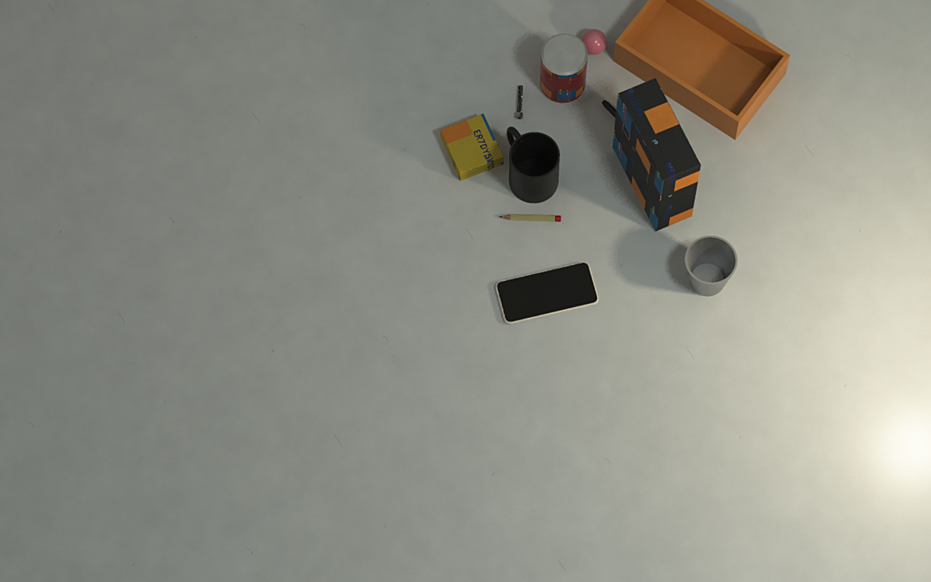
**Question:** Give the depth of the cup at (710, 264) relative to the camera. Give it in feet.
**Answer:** 13.7ft.

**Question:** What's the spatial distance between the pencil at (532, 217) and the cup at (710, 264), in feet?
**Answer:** 1.0ft.

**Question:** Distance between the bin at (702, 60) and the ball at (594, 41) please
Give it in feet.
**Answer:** 0.6ft.

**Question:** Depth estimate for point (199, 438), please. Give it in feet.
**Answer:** 13.4ft.

